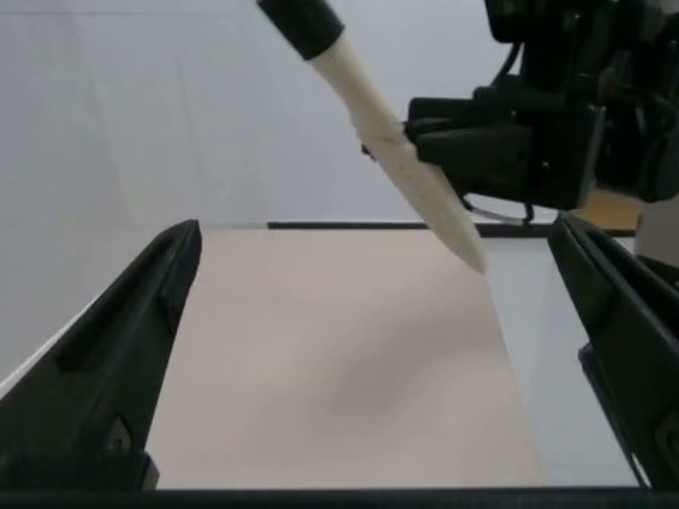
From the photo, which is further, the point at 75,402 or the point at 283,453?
the point at 283,453

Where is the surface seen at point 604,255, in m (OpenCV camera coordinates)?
(0.064, 0.000, 0.109)

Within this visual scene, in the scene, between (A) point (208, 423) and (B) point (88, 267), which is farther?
(B) point (88, 267)

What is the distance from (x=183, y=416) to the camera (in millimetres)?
511

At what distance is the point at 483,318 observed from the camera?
643 mm

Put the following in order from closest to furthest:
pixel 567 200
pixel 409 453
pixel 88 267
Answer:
pixel 567 200
pixel 409 453
pixel 88 267

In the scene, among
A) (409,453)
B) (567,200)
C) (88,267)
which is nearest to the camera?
(567,200)

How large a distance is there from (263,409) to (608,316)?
462 mm

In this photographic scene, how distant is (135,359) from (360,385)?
471mm

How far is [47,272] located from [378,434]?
1.639ft

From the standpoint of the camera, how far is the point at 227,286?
789 mm

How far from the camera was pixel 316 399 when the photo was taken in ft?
1.71

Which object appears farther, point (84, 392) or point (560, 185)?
point (560, 185)

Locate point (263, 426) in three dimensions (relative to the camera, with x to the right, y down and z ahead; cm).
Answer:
(-8.0, 18.3, 48.9)

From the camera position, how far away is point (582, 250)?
0.11m

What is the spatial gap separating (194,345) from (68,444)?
0.60 meters

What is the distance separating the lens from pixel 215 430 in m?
0.49

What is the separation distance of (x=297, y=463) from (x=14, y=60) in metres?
0.59

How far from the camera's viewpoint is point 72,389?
0.08 meters

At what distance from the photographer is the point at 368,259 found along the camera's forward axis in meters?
0.84

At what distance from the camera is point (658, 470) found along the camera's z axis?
0.281 feet

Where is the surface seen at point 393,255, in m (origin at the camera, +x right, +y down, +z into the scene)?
(0.101, 0.002, 0.853)

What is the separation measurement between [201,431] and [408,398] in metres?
0.23
